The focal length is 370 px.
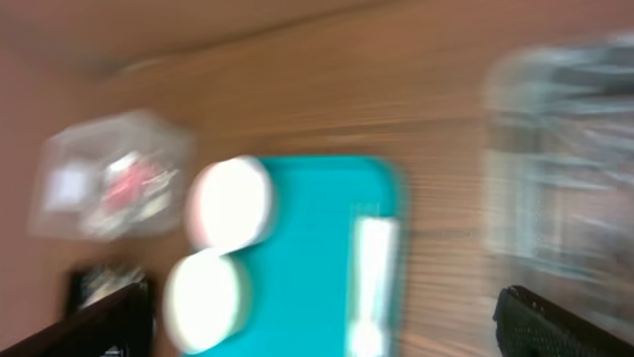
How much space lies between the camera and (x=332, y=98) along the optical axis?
1.516 feet

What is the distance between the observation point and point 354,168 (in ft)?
1.374

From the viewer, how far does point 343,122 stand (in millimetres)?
445

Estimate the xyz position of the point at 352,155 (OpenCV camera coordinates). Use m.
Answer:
(0.040, -0.026, 0.414)

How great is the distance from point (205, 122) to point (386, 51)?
1.077 feet

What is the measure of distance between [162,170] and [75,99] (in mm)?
458

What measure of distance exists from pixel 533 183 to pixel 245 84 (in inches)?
16.46

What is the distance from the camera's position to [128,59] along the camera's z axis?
2.506 feet

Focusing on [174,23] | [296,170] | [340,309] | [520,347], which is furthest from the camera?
[174,23]

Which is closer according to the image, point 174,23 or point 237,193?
point 237,193

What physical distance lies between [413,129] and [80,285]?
0.717 metres

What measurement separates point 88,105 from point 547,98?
3.131 feet

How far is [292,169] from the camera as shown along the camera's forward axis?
475 millimetres

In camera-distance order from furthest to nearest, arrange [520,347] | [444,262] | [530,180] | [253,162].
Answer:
1. [253,162]
2. [444,262]
3. [530,180]
4. [520,347]

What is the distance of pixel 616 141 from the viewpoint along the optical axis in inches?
11.03

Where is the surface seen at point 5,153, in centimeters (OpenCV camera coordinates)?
(-65.6, -5.3, 77.7)

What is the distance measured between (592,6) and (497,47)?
0.080m

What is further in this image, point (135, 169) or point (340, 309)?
point (135, 169)

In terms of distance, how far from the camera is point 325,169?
0.445 meters

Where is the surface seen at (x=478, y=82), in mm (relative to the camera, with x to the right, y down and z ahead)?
(160, -96, 358)

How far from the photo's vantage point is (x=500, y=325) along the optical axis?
9.4 centimetres

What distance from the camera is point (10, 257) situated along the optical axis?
81.0 centimetres

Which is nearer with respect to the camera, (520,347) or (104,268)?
(520,347)
